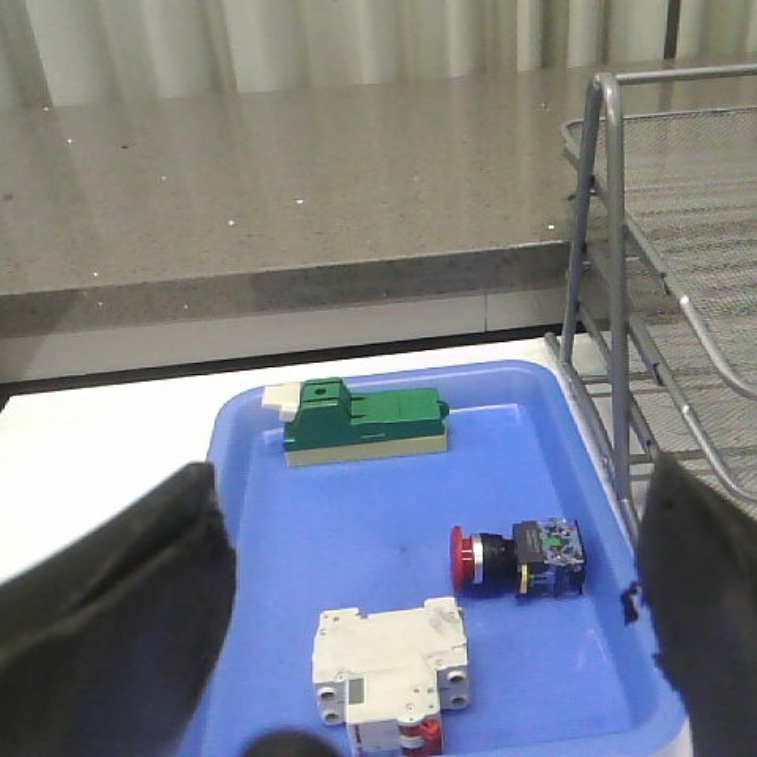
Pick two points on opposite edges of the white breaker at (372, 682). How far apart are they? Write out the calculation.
Physical size ≈ 7.3 cm
Edges: (315, 688), (467, 673)
Apparent size = √((467 − 315)² + (688 − 673)²) = 153 px
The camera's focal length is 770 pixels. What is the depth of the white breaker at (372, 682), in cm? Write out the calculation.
Distance = focal length × physical size / apparent size = 770 × 7.3 / 153 = 36.7 cm
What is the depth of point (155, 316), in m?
0.647
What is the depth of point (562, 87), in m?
1.063
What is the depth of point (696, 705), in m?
0.095
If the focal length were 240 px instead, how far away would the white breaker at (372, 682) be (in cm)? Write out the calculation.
Distance = focal length × physical size / apparent size = 240 × 7.3 / 153 = 11.5 cm
